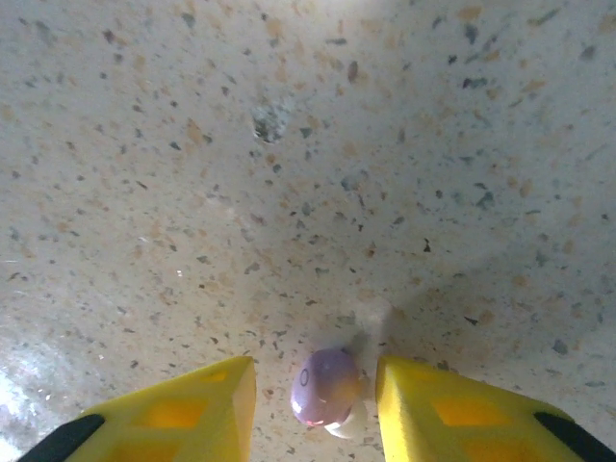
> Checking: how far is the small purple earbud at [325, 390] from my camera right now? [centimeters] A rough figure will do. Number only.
9
